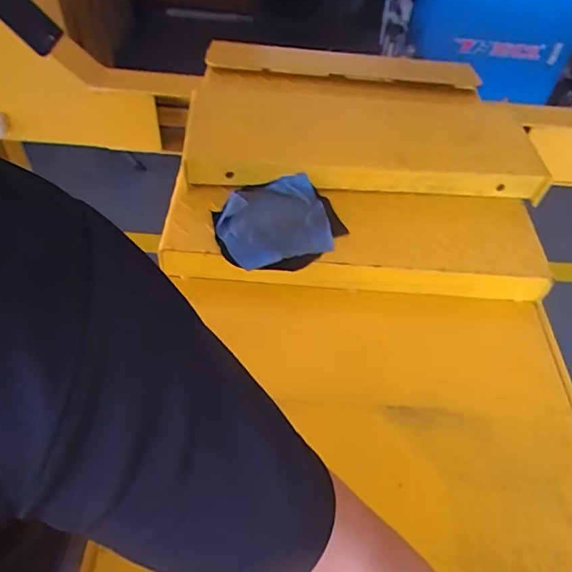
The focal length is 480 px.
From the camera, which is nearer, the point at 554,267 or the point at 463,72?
the point at 463,72

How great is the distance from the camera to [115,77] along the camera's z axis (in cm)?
88.2

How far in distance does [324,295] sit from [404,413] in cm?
18.3

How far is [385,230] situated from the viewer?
62.9 cm

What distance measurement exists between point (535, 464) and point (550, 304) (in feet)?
5.814

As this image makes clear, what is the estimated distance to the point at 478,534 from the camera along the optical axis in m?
0.451

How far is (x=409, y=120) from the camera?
0.770 metres

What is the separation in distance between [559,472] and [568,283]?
1.770 metres

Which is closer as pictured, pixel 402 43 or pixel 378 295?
pixel 378 295

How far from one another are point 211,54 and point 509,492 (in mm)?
935

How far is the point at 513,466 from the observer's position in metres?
0.487

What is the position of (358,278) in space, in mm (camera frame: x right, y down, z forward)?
(93, -10, 615)

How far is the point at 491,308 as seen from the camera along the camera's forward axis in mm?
626

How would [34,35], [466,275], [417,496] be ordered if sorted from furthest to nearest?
[34,35]
[466,275]
[417,496]

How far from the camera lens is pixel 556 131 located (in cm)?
91.3

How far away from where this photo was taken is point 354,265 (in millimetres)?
593

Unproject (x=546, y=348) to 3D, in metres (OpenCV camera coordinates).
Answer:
(0.329, 0.079, 0.608)

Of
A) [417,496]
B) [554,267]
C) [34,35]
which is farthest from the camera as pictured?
[554,267]

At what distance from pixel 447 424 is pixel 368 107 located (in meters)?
0.514

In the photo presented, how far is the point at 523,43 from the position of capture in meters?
1.690

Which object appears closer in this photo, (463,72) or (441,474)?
(441,474)

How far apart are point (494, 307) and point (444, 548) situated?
30.9 centimetres

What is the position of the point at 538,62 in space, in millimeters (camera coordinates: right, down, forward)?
(963, -853, 1835)
